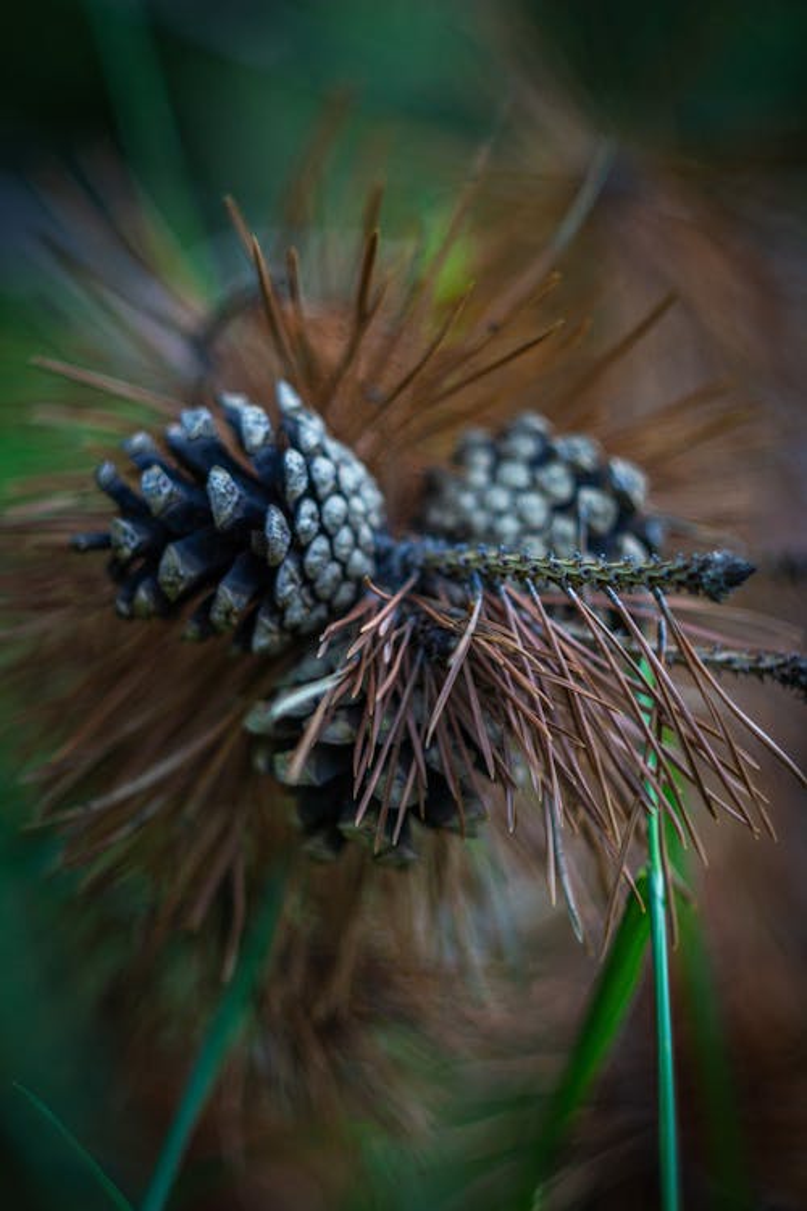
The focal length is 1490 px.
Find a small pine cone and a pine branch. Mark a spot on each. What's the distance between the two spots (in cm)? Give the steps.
Small pine cone: pixel (242, 525), depth ≈ 23.3 cm
Pine branch: pixel (581, 570), depth ≈ 21.8 cm
Offset across the image ≈ 5.2 cm
Depth offset = 23.3 − 21.8 = 1.5 cm
Straight-line distance = √(offset across the image² + depth offset²) = √(5.2² + 1.5²) = 5.4 cm
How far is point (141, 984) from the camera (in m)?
0.289
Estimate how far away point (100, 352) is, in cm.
32.3
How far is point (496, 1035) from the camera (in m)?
0.306
